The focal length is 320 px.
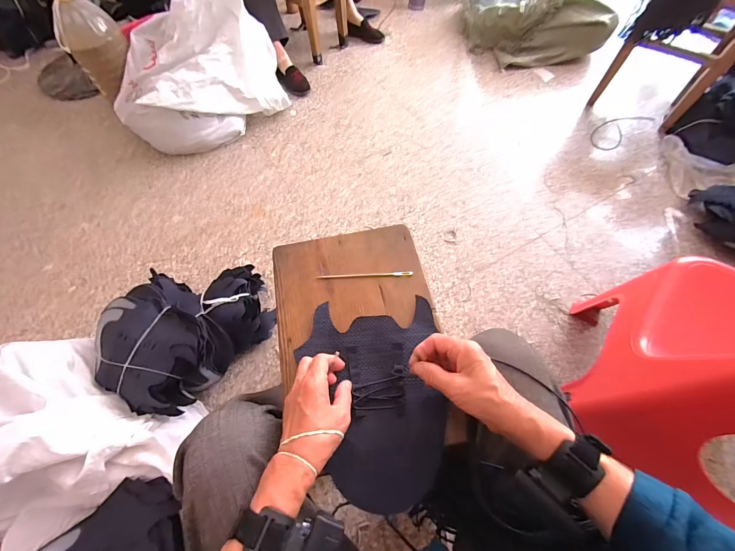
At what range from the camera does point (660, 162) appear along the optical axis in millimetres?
1160

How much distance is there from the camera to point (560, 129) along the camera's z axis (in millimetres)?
1306

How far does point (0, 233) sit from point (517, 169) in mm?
1743

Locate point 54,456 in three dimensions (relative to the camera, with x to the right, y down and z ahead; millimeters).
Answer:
(-521, 302, 531)

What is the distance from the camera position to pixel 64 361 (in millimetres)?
648

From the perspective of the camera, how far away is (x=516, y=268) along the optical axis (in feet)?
3.14

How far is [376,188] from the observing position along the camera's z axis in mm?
1123

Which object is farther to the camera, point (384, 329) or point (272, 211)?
point (272, 211)

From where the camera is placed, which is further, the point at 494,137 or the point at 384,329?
the point at 494,137

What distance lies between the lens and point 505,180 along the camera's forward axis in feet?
3.71

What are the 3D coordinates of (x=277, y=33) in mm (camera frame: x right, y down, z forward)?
(-369, -992, 1306)

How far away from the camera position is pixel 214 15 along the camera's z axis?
3.487 ft

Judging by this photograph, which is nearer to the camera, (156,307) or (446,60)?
(156,307)

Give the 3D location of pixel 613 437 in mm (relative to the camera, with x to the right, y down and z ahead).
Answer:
(372, 245, 483)

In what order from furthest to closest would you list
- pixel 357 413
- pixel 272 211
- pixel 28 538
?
pixel 272 211, pixel 28 538, pixel 357 413

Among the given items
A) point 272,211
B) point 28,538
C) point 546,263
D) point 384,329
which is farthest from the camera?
point 272,211

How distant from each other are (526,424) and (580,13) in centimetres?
179.2

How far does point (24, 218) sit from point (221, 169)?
25.14 inches

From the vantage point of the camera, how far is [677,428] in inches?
16.69

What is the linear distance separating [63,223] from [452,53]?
5.623 ft

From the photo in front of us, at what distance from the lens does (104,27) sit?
1124mm

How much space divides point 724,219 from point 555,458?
1.21 meters

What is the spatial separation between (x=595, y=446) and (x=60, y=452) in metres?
0.77
